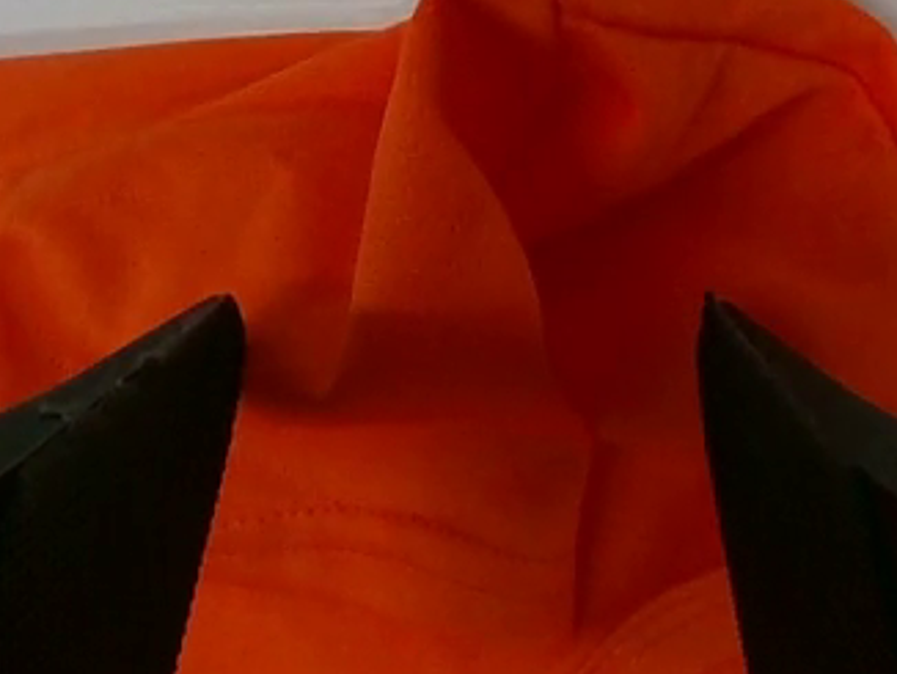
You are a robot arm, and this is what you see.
Query: Check whether the orange cloth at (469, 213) sits less than 3 cm away from the jaw tips.
Result: Yep.
